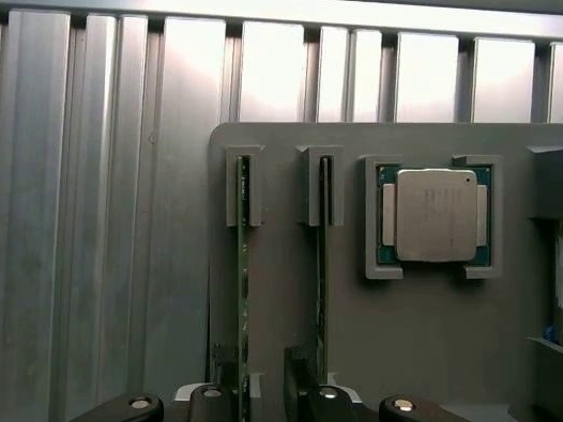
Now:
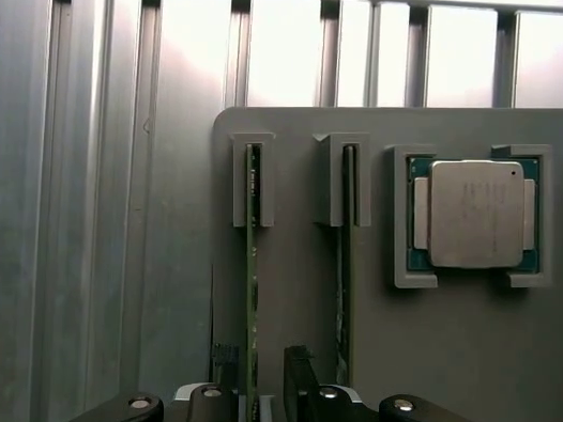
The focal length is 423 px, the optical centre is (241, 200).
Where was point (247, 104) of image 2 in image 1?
[239, 117]
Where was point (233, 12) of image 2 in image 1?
[227, 38]
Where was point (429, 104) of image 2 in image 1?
[399, 117]
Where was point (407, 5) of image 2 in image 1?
[379, 32]
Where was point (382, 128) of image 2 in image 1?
[357, 140]
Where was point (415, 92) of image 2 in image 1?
[387, 108]
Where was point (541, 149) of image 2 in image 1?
[492, 158]
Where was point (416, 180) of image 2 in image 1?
[385, 186]
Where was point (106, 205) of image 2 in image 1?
[116, 207]
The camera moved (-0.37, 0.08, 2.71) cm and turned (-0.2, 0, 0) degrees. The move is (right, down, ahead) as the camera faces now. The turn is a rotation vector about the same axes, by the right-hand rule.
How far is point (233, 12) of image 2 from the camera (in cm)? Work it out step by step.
Match in image 1: (227, 38)
Lens distortion: small
Without the rotation = (227, 38) rotated by (0.2, 0, 0) degrees = (227, 36)
Shift in y = 36 − 12 = 24 px
Pixels from centre = 36 − 200 = -164 px
Depth = (focal length × move down − pixels from centre × move ahead) / shift = (423 × 0.08 − (-164) × 2.71) / 24 = (33.84 − (-444.44)) / 24 = 478.28 / 24 = 19.9 cm
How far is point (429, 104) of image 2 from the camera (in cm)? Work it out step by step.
Match in image 1: (399, 117)
Lens distortion: small
Without the rotation = (399, 117) rotated by (0.2, 0, 0) degrees = (399, 115)
Shift in x = 399 − 429 = -30 px
Pixels from centre = 399 − 241 = 158 px
Depth = (focal length × move right − pixels from centre × move ahead) / shift = (423 × (-0.37) − 158 × 2.71) / (-30) = (-156.51 − 428.18) / (-30) = -584.69 / (-30) = 19.5 cm
